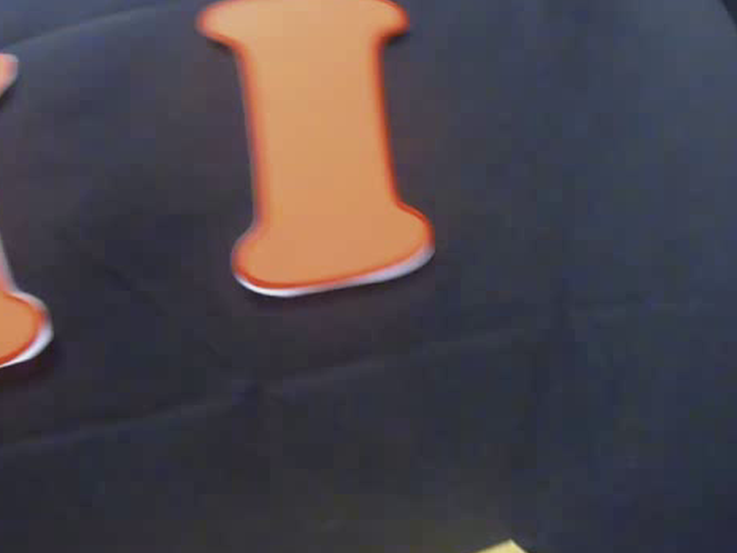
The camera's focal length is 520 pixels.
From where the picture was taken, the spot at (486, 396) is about 17.4 in away.
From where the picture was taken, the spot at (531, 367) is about 17.8 in away.
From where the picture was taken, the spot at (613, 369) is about 18.8 in away.
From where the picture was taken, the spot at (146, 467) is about 14.1 in away.
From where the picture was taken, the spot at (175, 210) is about 13.8 in away.
